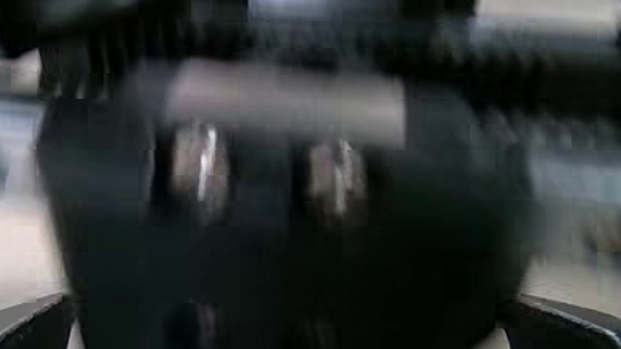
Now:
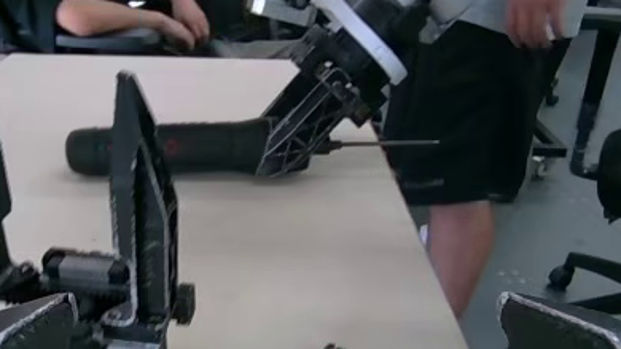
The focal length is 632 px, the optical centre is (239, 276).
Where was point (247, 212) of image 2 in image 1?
hidden
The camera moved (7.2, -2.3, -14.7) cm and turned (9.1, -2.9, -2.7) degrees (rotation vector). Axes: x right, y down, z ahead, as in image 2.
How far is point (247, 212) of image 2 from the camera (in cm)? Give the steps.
In image 1: hidden, so can't triangulate
Estimated depth ≈ 40.6 cm
